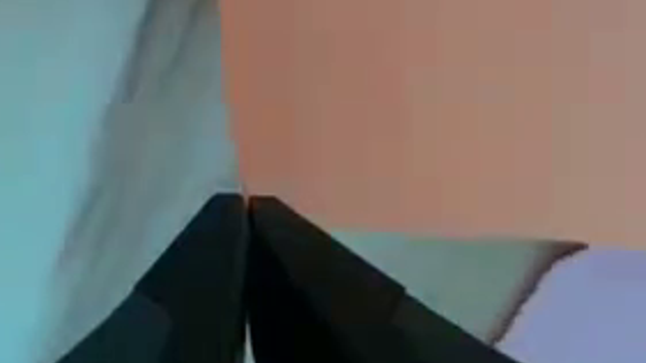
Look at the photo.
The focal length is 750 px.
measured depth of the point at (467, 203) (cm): 20.1
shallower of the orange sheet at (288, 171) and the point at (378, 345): point at (378, 345)
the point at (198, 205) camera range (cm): 19.2
